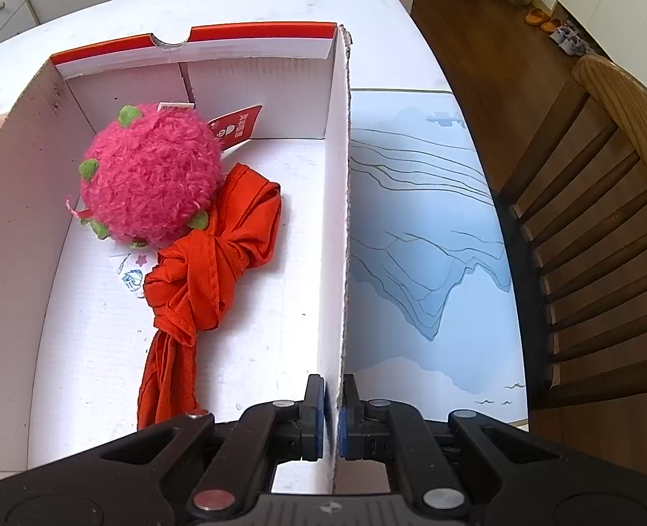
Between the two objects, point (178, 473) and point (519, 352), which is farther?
point (519, 352)

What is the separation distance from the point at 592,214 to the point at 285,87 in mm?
1243

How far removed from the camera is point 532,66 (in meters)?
1.523

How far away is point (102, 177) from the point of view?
19.1 centimetres

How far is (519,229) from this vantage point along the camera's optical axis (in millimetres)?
621

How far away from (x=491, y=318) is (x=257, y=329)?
0.489 ft

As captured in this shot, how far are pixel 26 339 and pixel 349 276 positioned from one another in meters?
0.220

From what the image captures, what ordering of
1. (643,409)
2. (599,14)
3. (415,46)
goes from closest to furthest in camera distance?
(415,46) < (643,409) < (599,14)

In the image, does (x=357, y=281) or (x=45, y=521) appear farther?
(x=357, y=281)

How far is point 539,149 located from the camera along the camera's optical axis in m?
0.551

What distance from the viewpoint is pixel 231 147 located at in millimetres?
277

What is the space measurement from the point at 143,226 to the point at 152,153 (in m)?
0.040

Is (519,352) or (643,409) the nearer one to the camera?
(519,352)

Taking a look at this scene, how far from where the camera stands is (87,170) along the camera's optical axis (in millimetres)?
191

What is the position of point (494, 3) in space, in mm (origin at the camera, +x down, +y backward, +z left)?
(-1578, -1812, -1001)

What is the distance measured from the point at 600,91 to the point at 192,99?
1.639 feet

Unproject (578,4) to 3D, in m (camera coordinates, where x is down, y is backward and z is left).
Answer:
(-1.471, -1.466, -1.379)

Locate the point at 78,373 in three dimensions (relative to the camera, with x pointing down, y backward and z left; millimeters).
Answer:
(68, -210, 158)

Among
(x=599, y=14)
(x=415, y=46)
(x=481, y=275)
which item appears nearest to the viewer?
(x=481, y=275)

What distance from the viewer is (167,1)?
0.409 meters

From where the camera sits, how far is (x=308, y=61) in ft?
0.728

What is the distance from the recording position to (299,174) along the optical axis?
0.273 m

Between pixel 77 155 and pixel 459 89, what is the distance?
1.473 m
